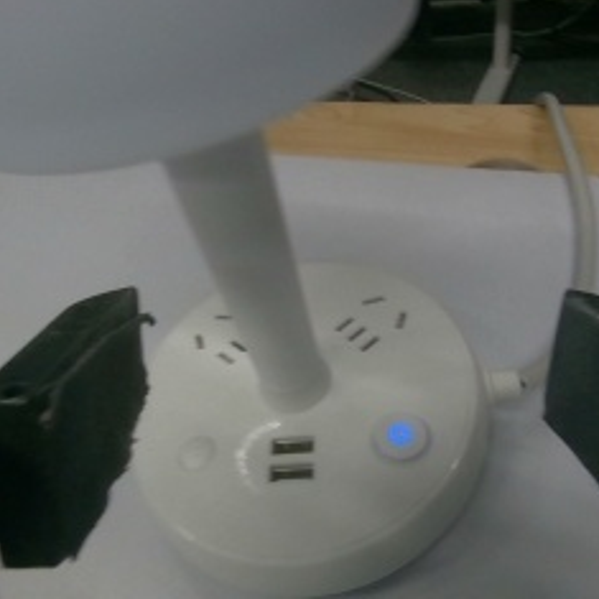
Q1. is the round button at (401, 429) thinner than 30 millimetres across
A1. yes

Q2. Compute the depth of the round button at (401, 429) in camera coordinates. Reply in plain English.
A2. The round button at (401, 429) sits about 163 millimetres away.

